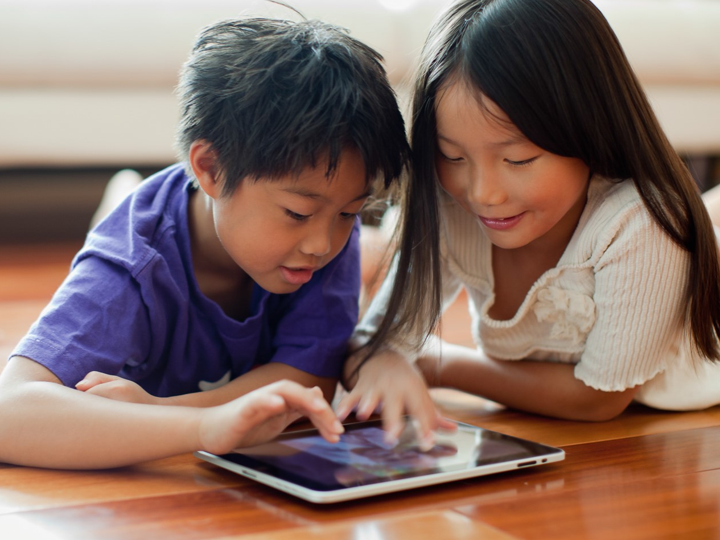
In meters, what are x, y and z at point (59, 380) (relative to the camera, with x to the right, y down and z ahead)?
(-0.24, 0.09, 0.77)

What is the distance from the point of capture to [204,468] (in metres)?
0.79

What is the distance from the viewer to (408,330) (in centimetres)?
93

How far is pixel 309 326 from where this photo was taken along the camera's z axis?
928mm

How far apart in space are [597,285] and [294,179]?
0.30 meters

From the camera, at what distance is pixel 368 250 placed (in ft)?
4.50

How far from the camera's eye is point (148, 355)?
0.90 m

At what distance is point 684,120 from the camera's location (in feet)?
7.57

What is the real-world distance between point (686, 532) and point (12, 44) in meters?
1.51

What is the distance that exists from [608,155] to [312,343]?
31 cm

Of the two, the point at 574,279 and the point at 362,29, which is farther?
the point at 362,29

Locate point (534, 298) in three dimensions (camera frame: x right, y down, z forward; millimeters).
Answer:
(166, 27, 963)

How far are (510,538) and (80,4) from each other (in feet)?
4.82

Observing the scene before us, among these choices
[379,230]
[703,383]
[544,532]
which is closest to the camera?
[544,532]

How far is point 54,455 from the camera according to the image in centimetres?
75

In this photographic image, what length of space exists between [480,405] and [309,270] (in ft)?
0.93

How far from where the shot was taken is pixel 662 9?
7.28 feet

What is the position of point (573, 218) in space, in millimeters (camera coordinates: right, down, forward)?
(201, -48, 958)

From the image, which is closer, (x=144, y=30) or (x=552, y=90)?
(x=552, y=90)

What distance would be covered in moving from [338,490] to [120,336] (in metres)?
0.25

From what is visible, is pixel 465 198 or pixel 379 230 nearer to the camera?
pixel 465 198

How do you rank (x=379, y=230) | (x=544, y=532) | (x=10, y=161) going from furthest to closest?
(x=10, y=161), (x=379, y=230), (x=544, y=532)

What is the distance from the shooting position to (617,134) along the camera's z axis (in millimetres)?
866
